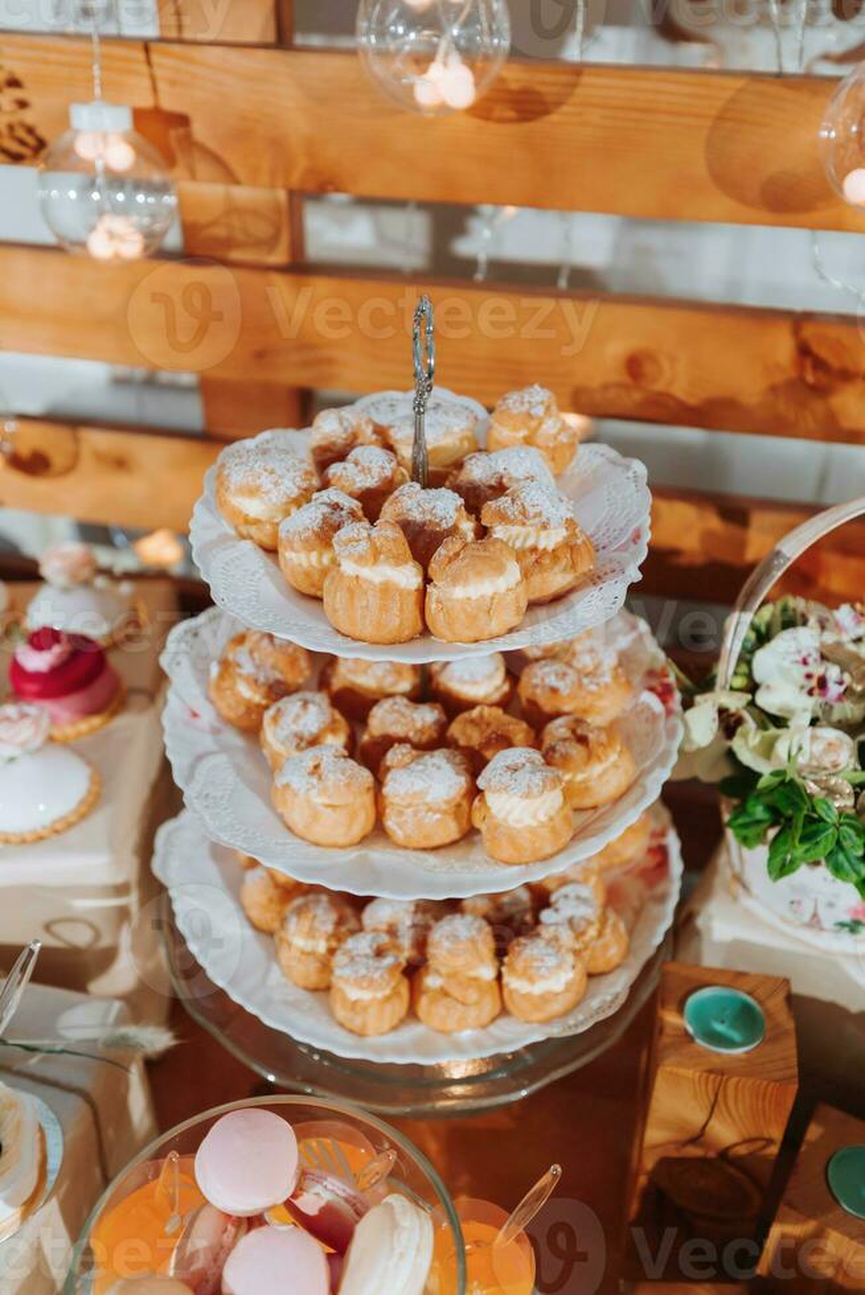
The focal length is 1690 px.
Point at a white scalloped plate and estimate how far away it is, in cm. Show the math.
Position in the image: (411, 1041)
Opposite edges: (185, 938), (638, 974)
Apparent size = √((638 − 185)² + (974 − 938)²) = 454 px
Real size ≈ 22.3 cm
Distance from the camera = focal length × real size / apparent size = 1690 × 22.3 / 454 = 83.0 cm
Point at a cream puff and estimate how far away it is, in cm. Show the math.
Position in the image: (374, 586)
Opposite edges: (363, 522), (385, 642)
Apparent size = √((385 − 363)² + (642 − 522)²) = 122 px
Real size ≈ 5.2 cm
Distance from the camera = focal length × real size / apparent size = 1690 × 5.2 / 122 = 72.0 cm
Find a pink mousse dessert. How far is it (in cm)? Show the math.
Position in the image: (66, 681)
Opposite edges: (21, 644), (109, 718)
Apparent size = √((109 − 21)² + (718 − 644)²) = 115 px
Real size ≈ 6.6 cm
Distance from the camera = focal length × real size / apparent size = 1690 × 6.6 / 115 = 97.0 cm
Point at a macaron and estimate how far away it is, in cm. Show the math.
Position in the image: (247, 1162)
Opposite edges: (221, 1209), (274, 1114)
Apparent size = √((274 − 221)² + (1209 − 1114)²) = 109 px
Real size ≈ 4.4 cm
Distance from the camera = focal length × real size / apparent size = 1690 × 4.4 / 109 = 68.2 cm
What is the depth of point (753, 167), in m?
0.912
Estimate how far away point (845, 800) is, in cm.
82.2
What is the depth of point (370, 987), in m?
0.784
